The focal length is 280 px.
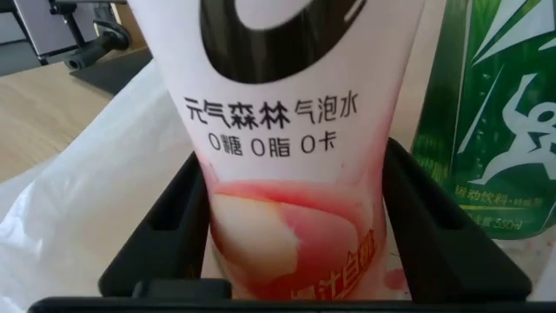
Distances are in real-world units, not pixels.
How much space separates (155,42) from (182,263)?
0.054 meters

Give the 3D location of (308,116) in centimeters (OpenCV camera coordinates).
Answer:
(0.6, -0.9, 6.1)

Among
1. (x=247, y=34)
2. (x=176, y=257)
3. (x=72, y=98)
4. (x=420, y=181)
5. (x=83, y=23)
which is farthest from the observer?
(x=83, y=23)

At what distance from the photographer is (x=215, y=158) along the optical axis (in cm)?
7.4

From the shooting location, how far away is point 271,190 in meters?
0.073

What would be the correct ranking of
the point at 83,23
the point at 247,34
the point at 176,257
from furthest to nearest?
1. the point at 83,23
2. the point at 176,257
3. the point at 247,34

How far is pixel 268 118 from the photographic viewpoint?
0.061 meters

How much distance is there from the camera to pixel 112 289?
0.064 m

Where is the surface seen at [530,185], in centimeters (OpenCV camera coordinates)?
(9.0, 1.0, 10.2)

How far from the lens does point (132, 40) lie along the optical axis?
23.33 inches

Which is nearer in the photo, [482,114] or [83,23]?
[482,114]

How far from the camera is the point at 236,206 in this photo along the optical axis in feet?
0.262

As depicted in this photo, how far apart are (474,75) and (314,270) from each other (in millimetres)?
83

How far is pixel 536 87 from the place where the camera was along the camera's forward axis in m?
0.087

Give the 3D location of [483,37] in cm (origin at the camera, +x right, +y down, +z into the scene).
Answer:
(6.4, -3.8, 9.0)

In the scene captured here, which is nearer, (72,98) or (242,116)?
(242,116)

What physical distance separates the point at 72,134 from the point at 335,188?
12.91 inches

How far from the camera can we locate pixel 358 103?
0.063 meters

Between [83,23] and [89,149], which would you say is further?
[83,23]

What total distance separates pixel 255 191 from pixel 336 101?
31mm

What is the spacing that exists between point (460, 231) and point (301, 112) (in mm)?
56

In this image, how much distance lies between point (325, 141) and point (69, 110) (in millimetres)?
393

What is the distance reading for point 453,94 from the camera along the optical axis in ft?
0.340
